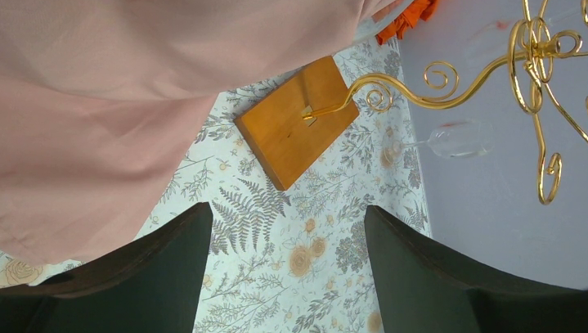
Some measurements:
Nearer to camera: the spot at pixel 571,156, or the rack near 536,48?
the rack near 536,48

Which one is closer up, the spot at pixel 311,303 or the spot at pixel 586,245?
the spot at pixel 311,303

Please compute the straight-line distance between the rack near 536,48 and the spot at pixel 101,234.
41.2 centimeters

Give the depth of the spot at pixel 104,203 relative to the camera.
31.6 centimeters

